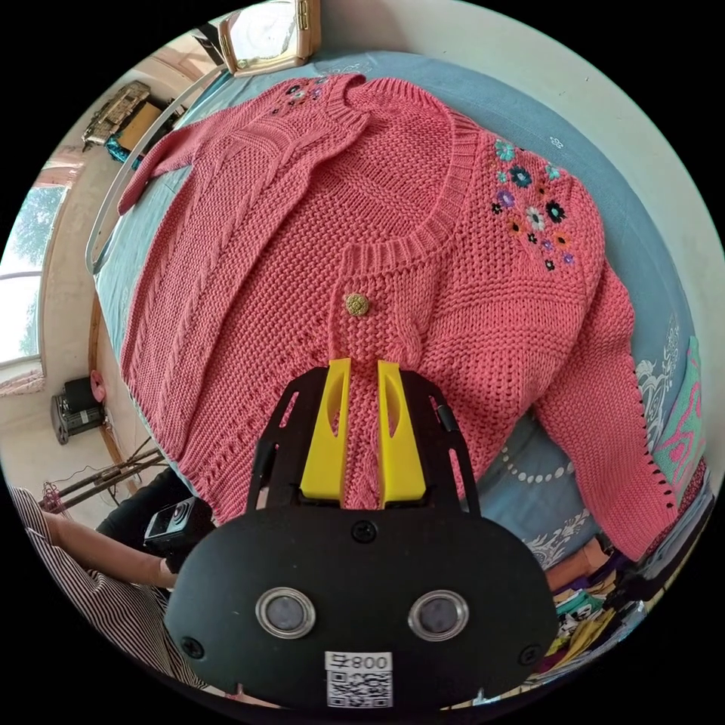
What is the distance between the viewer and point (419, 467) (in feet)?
0.217

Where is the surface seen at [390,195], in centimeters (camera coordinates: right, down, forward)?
(2.0, -14.1, 13.8)

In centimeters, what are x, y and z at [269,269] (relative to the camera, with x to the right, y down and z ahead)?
(-8.5, -8.8, 16.4)

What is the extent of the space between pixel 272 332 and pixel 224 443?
0.146 meters

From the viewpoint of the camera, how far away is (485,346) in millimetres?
133

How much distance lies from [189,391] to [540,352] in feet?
1.111

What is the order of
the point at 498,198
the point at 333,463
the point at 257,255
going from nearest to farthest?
the point at 333,463 < the point at 498,198 < the point at 257,255

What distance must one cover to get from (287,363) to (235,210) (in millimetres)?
180

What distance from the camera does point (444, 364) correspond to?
145mm

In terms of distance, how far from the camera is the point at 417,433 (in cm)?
7.7

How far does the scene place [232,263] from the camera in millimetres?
170

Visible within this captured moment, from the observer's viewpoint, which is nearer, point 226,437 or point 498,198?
point 498,198

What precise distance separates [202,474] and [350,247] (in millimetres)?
329

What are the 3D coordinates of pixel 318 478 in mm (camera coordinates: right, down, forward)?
(-15, 35, 61)

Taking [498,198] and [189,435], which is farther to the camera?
[189,435]

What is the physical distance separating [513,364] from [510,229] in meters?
0.103

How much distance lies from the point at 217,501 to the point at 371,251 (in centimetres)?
35.5

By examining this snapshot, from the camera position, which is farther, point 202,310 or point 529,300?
point 202,310

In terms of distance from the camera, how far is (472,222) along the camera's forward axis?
125mm

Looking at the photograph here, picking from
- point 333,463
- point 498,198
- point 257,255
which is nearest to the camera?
point 333,463

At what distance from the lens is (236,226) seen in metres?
0.163

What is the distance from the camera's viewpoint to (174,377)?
20.1 cm

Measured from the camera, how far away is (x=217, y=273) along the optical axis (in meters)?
0.174
